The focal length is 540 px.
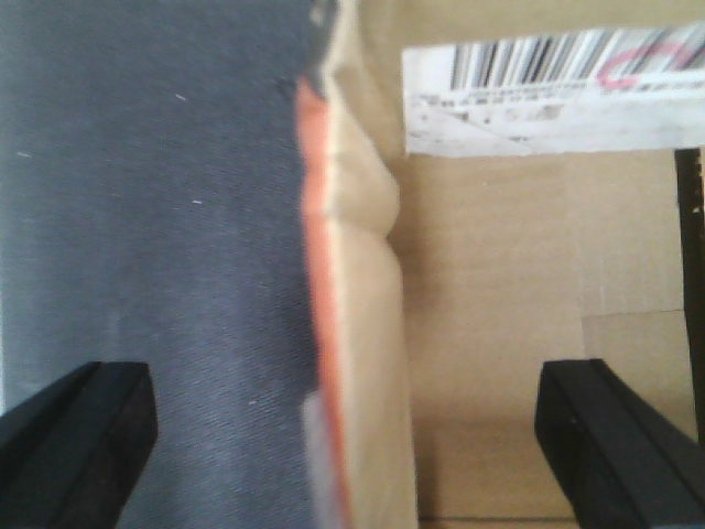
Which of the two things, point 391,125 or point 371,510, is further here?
point 391,125

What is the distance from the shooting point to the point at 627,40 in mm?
111

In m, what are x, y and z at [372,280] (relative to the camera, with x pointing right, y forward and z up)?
(0.007, 0.110, -0.008)

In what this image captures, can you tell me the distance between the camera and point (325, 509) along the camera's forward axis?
0.244 meters

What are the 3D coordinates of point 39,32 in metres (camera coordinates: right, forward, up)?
(-0.150, 0.273, 0.104)

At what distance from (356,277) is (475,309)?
160mm

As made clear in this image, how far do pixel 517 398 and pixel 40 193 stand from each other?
24.6cm

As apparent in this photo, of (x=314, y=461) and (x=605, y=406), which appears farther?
(x=314, y=461)

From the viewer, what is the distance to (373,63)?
0.366 ft

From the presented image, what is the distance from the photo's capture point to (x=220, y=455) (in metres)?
0.252

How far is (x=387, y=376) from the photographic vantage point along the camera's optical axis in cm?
12.1

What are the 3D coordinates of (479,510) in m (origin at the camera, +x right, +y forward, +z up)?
(0.061, 0.239, -0.118)

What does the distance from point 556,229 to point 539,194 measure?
0.018 m

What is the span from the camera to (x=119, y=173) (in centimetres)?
26.4

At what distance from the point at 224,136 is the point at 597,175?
6.57 inches

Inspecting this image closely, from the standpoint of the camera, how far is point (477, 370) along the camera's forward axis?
0.798ft

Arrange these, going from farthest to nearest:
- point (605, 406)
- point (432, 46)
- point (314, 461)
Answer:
1. point (314, 461)
2. point (432, 46)
3. point (605, 406)

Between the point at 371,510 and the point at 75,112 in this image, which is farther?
the point at 75,112

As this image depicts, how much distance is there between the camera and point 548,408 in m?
0.100

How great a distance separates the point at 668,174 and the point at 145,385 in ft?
0.728

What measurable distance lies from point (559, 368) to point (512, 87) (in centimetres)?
7.0

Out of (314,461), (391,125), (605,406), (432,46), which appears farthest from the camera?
(314,461)

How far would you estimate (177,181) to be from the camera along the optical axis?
259 mm
